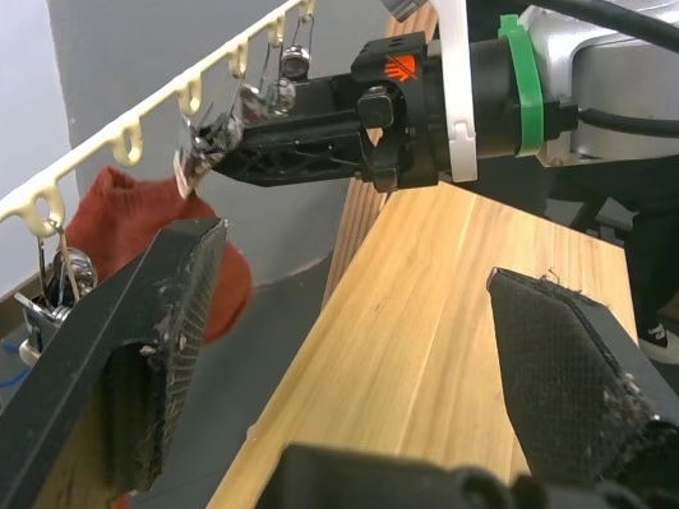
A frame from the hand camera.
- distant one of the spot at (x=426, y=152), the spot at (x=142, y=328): the spot at (x=426, y=152)
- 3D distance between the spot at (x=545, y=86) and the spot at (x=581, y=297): 13.4 cm
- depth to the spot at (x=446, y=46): 18.8 cm
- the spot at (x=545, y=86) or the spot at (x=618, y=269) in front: the spot at (x=545, y=86)
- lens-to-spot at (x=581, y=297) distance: 8.5 cm
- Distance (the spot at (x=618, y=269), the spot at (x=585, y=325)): 53.6 cm
